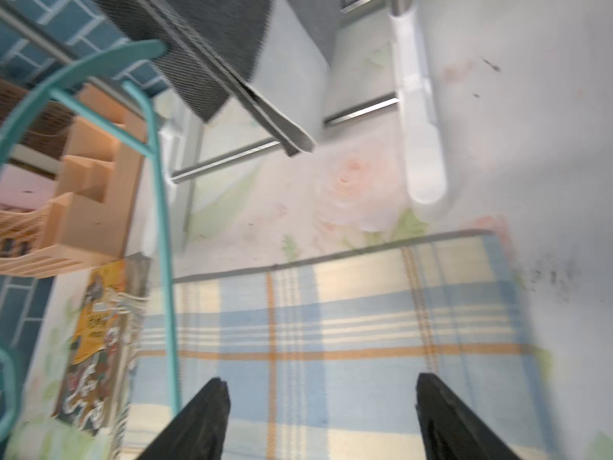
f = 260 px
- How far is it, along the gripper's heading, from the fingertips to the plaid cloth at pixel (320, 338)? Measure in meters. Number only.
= 0.132
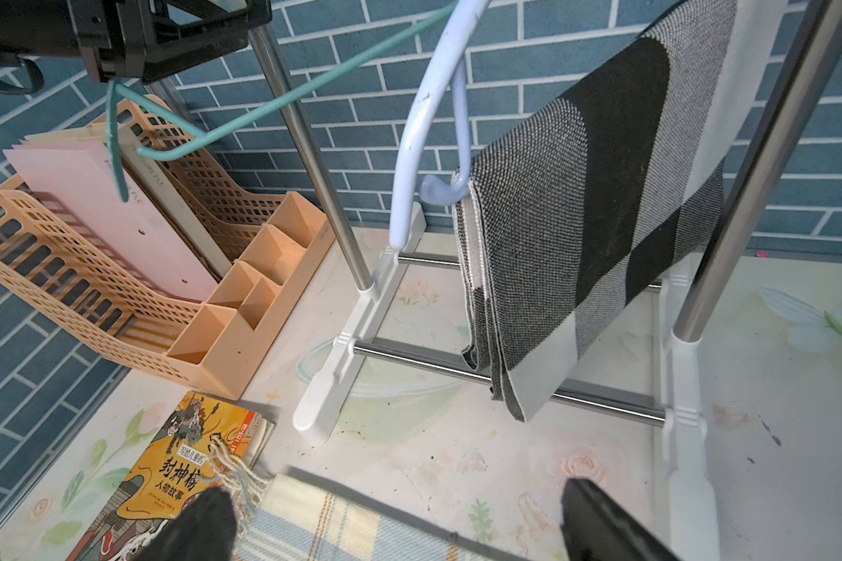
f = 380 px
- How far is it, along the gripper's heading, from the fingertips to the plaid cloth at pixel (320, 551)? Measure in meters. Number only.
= 0.160
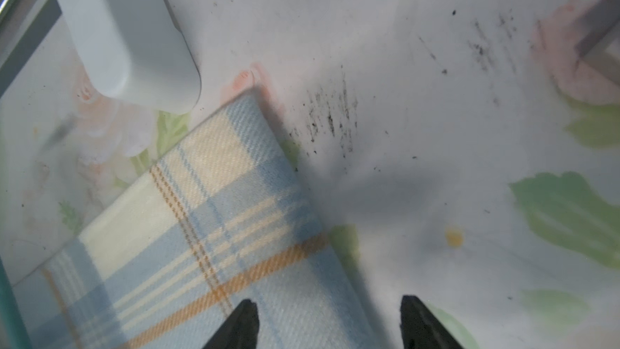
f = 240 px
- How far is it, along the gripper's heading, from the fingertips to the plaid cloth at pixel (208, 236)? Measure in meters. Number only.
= 0.045
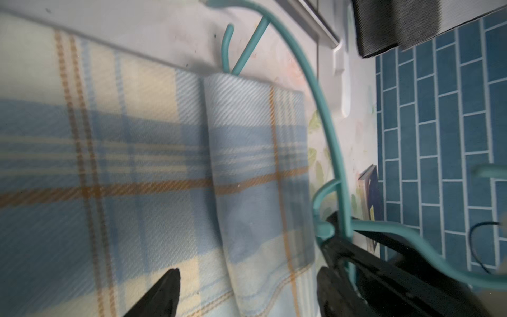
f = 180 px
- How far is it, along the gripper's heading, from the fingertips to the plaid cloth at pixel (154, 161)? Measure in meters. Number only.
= 0.050
